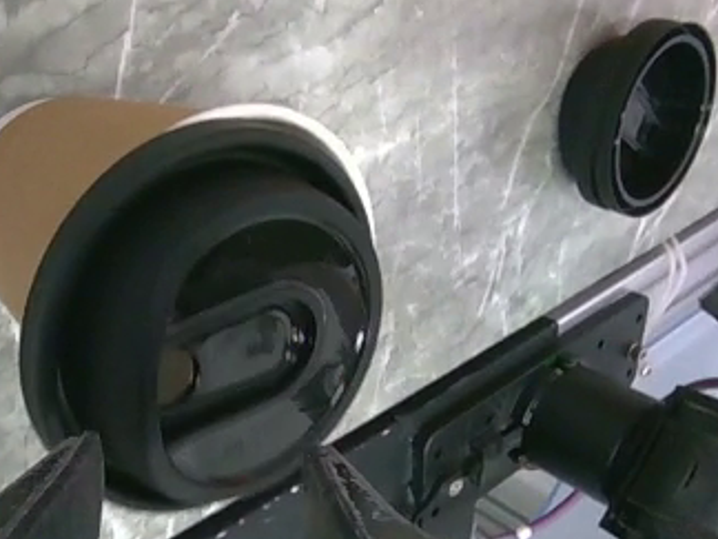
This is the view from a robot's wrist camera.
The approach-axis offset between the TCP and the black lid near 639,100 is 28 centimeters.
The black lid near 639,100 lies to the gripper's right.
